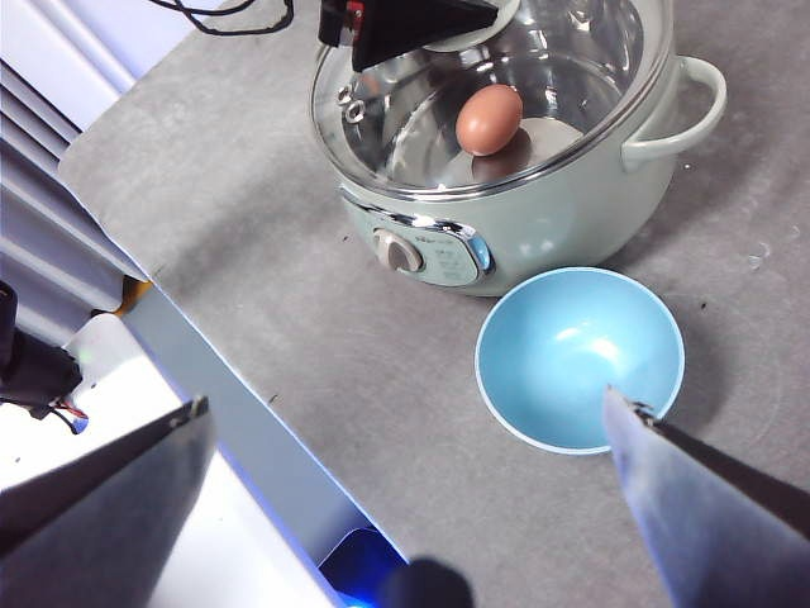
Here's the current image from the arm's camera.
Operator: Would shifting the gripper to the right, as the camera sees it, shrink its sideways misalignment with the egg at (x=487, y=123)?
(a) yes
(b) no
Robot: (a)
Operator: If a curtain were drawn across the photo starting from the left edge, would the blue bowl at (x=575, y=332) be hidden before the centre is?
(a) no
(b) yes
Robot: (a)
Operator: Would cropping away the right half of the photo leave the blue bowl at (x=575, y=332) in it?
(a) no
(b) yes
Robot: (a)
